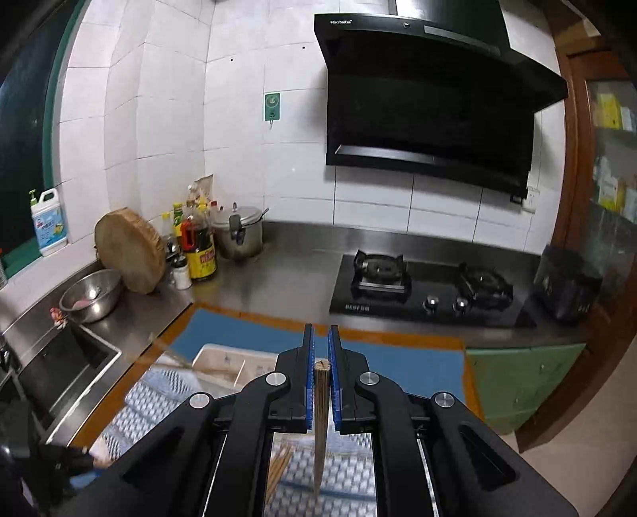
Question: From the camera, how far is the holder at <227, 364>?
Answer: The image puts the holder at <227, 364> at a depth of 34.9cm.

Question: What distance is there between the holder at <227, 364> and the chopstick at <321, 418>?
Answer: As the crow flies, the holder at <227, 364> to the chopstick at <321, 418> is 29.4cm.

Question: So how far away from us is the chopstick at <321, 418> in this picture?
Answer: Relative to the camera, the chopstick at <321, 418> sits at a depth of 10.4cm.

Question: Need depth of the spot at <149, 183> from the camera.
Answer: Seen from the camera, the spot at <149, 183> lies at a depth of 73.5cm.

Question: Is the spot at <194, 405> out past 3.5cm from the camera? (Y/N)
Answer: Y

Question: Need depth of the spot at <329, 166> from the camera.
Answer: As far as I can tell, the spot at <329, 166> is 96.3cm from the camera.

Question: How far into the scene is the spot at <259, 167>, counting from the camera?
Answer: The image puts the spot at <259, 167> at a depth of 102.0cm.

